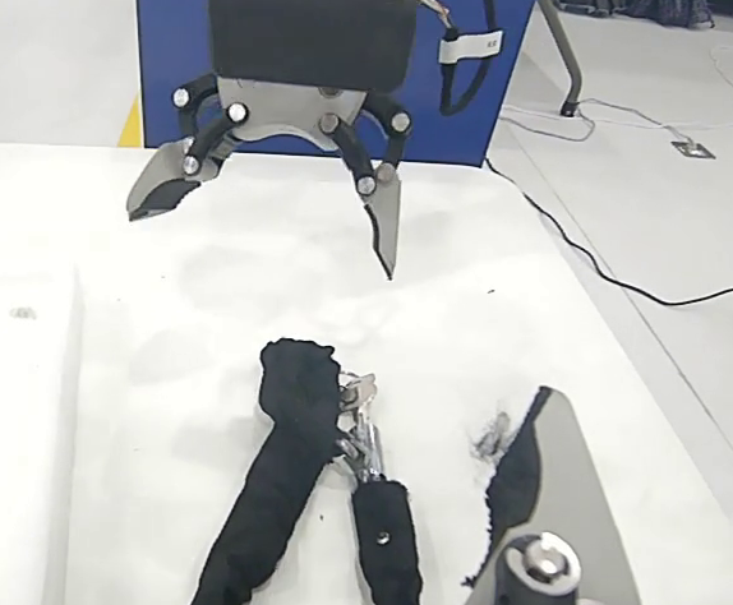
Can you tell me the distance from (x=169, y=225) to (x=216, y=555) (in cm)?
33.5

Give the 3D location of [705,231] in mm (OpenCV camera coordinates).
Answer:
(1001, -206, 2104)

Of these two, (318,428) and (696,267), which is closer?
(318,428)

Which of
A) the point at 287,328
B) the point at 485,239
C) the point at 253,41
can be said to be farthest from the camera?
the point at 485,239

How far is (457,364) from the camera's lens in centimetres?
44.6

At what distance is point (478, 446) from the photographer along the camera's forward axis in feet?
1.264

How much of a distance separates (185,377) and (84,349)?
0.074 meters

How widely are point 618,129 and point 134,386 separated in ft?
8.699

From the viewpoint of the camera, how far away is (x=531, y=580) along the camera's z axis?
83mm

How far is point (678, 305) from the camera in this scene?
68.84 inches

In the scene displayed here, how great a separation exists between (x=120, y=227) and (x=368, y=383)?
0.270 meters

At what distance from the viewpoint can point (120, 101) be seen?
87.38 inches

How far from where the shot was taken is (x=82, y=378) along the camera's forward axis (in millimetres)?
365

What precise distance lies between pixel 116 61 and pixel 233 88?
259.4 centimetres

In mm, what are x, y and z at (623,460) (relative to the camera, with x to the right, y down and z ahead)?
(153, 96, 402)

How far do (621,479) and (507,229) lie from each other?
28.0cm

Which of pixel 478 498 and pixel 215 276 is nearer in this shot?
pixel 478 498

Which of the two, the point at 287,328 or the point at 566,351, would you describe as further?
the point at 566,351

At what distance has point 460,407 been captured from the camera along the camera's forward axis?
41.1 cm

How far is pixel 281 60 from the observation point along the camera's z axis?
0.690 feet

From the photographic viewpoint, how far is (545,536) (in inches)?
3.52

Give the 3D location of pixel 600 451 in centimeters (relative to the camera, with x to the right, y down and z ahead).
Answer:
(14.1, 9.2, 40.5)

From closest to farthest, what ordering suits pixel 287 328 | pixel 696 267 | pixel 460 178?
pixel 287 328 < pixel 460 178 < pixel 696 267
